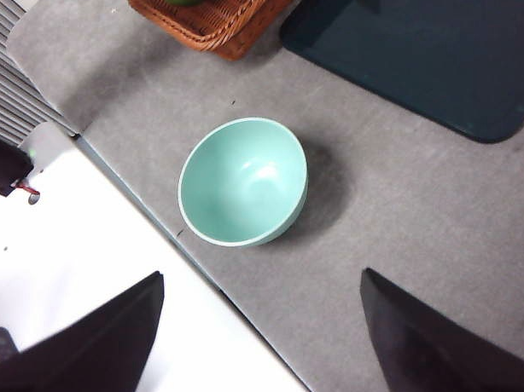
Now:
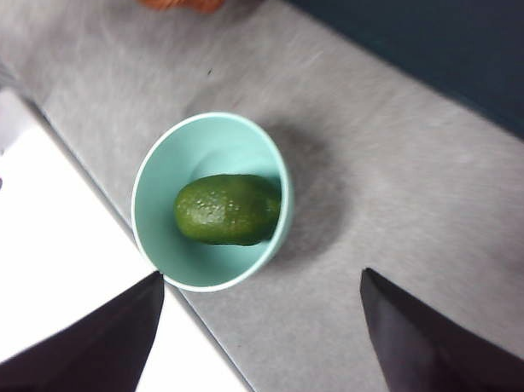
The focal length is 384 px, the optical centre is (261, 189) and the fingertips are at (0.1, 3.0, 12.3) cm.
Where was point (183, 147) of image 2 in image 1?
[219, 148]
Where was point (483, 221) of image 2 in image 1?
[445, 194]
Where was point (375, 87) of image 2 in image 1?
[362, 108]
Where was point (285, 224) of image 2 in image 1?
[301, 199]
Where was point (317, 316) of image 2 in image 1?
[324, 277]
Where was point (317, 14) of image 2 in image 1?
[317, 62]
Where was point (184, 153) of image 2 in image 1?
[219, 154]
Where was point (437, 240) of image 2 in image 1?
[413, 211]
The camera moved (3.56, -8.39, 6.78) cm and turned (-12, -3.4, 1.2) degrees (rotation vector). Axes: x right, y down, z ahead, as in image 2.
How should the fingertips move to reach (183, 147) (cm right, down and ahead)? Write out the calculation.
Same point in image 1: (219, 148)
Lens distortion: small
Without the rotation = (219, 148) rotated by (12, 3.4, -1.2) degrees = (239, 65)
Disparity in y = 65 − 147 = -82 px
Pixels from centre = 65 − 189 = -124 px
Depth = (focal length × move down − pixels from centre × move ahead) ÷ disparity = (384 × (-8.39) − (-124) × 6.78) ÷ (-82) = (-3221.76 − (-840.72)) ÷ (-82) = -2381.04 ÷ (-82) = 29.0 cm
Right of the camera = (x − centre x) × depth ÷ focal length = (183 − 261) × 29.0 ÷ 384 = -5.9 cm
Down from the camera = (y − centre y) × depth ÷ focal length = (147 − 189) × 29.0 ÷ 384 = -3.2 cm
Offset = (right, down, depth) − fingertips = (-5.9, -3.2, 29.0) − (0.1, 3.0, 12.3) = (-6.0, -6.2, 16.7) cm
Between the fingers? no
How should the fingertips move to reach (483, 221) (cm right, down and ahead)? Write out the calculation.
Same point in image 1: (445, 194)
Lens distortion: small
Without the rotation = (445, 194) rotated by (12, 3.4, -1.2) degrees = (477, 107)
Disparity in y = 107 − 221 = -114 px
Pixels from centre = 107 − 189 = -82 px
Depth = (focal length × move down − pixels from centre × move ahead) ÷ disparity = (384 × (-8.39) − (-82) × 6.78) ÷ (-114) = (-3221.76 − (-555.96)) ÷ (-114) = -2665.8 ÷ (-114) = 23.4 cm
Right of the camera ≈ 13.4 cm
Down from the camera ≈ 1.9 cm
Offset = (right, down, depth) − fingertips = (13.4, 1.9, 23.4) − (0.1, 3.0, 12.3) = (13.3, -1.1, 11.1) cm
Between the fingers? no
